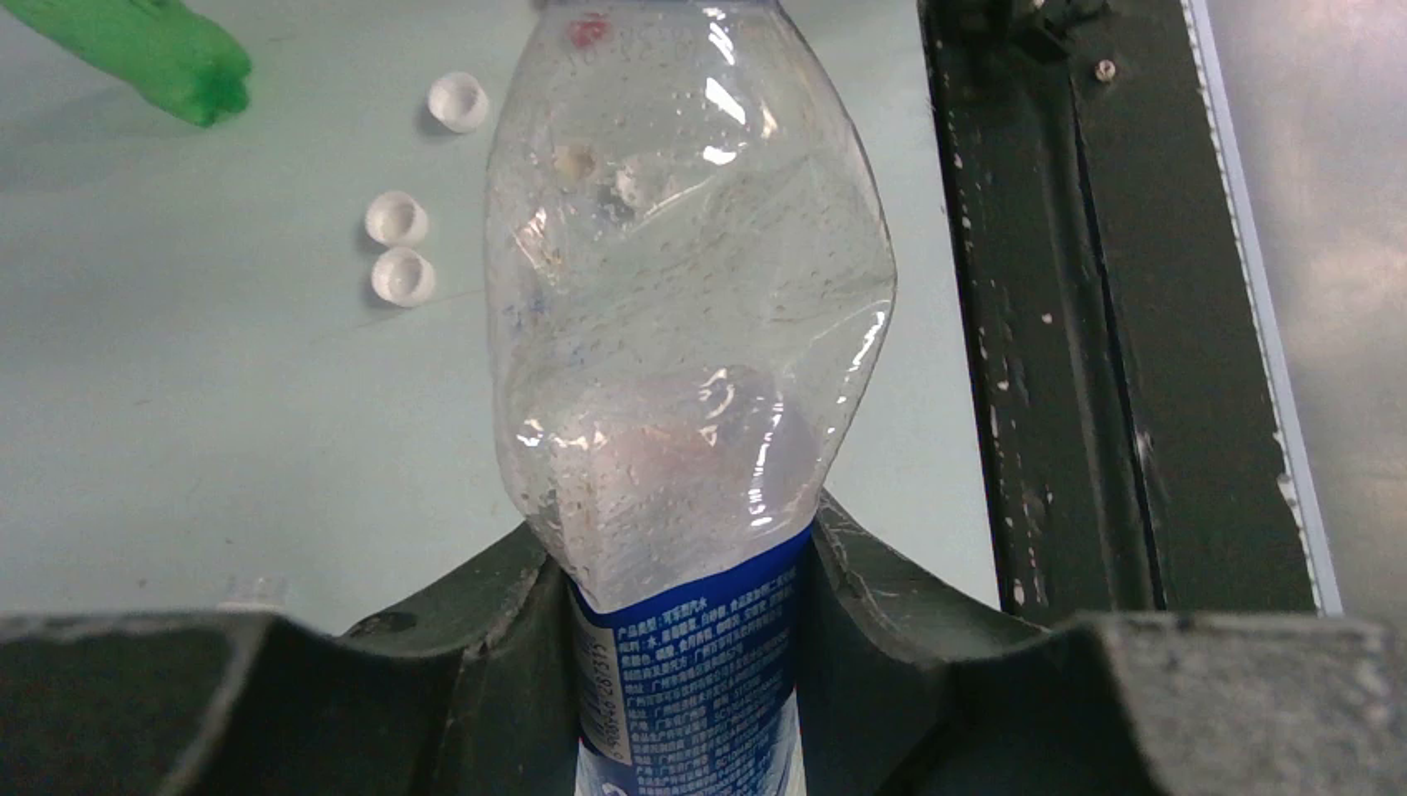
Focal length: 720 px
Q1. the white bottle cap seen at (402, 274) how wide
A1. 0.036 m

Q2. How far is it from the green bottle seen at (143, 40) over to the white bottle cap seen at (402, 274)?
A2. 0.180 m

